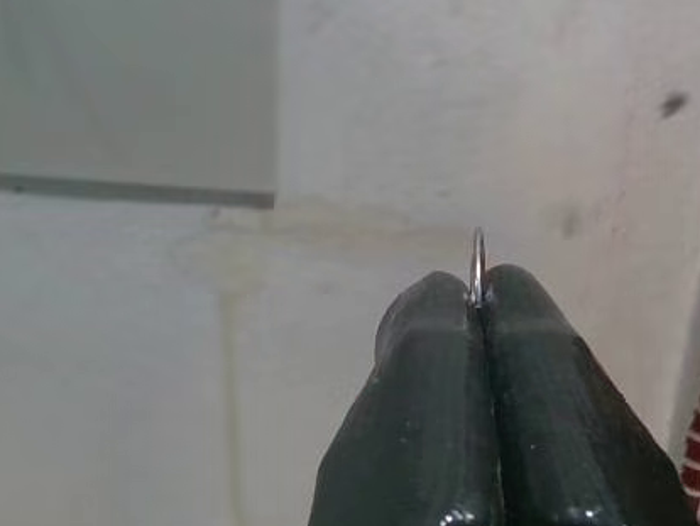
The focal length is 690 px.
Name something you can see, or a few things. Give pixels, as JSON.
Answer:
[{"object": "thin key ring", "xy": [477, 259]}]

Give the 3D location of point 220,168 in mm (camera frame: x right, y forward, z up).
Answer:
(-77, 415, 57)

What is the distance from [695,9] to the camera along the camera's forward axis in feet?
1.206

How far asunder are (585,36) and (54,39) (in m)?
0.301

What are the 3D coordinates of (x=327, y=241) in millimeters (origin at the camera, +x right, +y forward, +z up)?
(-14, 426, 13)

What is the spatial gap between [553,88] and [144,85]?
0.237 meters

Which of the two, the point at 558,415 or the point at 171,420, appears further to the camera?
the point at 171,420

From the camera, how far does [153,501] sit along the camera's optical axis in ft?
1.626

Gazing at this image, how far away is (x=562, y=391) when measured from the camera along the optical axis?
65 mm

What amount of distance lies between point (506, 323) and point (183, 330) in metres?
0.396

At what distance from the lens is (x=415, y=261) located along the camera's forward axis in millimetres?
425

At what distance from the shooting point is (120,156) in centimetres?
41.6

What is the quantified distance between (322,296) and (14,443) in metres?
0.243

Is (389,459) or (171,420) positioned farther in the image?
(171,420)

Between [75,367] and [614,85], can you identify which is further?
[75,367]

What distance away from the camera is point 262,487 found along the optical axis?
0.485m

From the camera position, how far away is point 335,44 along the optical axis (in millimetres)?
388

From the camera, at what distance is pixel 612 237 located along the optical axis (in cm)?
41.0
